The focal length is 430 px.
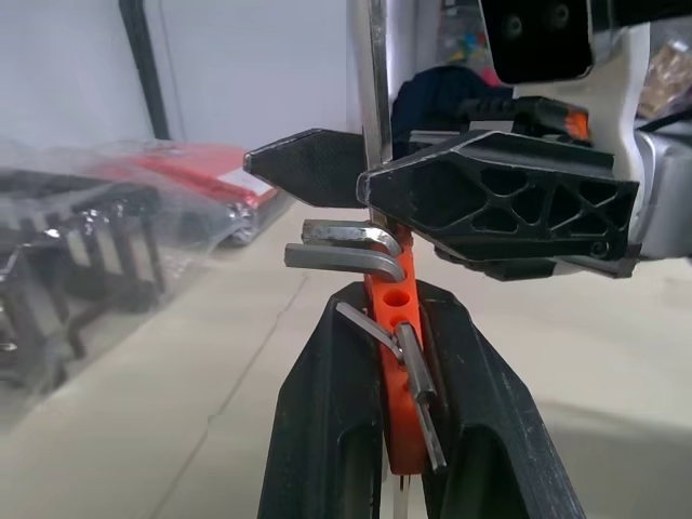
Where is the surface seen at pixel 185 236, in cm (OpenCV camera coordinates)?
(-14.6, -2.5, 38.6)

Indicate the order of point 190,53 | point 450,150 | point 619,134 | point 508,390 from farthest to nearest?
point 190,53 → point 619,134 → point 450,150 → point 508,390

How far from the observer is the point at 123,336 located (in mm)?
325

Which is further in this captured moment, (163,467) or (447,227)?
(163,467)

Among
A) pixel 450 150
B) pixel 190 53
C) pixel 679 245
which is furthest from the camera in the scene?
pixel 190 53

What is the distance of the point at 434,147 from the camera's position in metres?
0.091

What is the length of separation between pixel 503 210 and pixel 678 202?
0.425ft

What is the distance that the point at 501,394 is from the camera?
63 mm

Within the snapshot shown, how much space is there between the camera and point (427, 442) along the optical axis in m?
0.061

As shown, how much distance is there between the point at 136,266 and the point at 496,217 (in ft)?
1.021

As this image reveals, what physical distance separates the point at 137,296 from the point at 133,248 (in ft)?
0.133

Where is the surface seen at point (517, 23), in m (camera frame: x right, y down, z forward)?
(0.056, -0.079, 0.137)

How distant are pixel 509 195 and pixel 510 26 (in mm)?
82

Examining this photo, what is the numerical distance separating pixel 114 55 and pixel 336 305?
2.961ft

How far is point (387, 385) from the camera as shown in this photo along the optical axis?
0.220 feet

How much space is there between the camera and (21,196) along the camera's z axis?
1.049ft

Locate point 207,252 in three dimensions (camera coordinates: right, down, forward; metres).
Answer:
(-0.137, -0.011, 0.418)

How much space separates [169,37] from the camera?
0.850m

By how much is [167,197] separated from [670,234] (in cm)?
33.5

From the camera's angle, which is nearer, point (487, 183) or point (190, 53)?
point (487, 183)

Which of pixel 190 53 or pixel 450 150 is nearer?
pixel 450 150

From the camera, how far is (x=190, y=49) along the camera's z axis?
35.33 inches

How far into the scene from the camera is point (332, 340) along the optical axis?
71 millimetres
